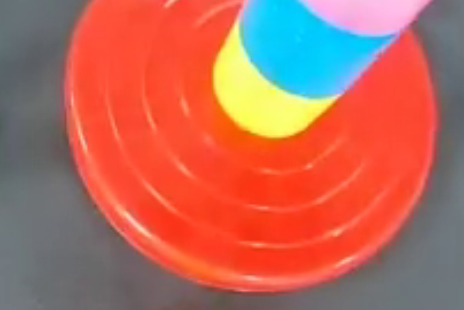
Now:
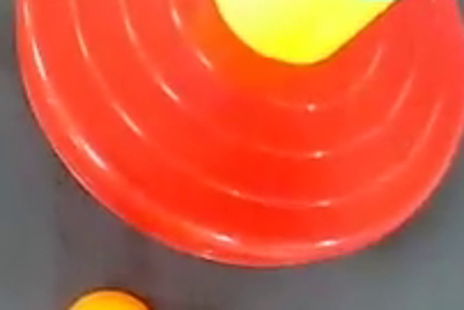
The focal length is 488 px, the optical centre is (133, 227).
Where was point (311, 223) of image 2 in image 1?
[311, 255]
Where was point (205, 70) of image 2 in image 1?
[211, 150]
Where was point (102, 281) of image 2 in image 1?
out of view
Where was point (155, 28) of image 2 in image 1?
[173, 126]
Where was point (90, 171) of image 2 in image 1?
[136, 235]
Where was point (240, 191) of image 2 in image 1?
[251, 241]
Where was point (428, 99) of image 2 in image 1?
[397, 140]
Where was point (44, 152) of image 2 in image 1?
[103, 225]
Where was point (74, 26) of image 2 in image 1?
[113, 132]
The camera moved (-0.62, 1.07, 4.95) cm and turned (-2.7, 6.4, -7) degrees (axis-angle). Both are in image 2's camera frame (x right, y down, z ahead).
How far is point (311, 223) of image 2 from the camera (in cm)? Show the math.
In image 1: (311, 255)
Lens distortion: too large to triangulate
Depth ≈ 13.5 cm
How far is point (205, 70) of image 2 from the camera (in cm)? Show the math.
In image 1: (211, 150)
Lens distortion: too large to triangulate
Depth ≈ 13.2 cm
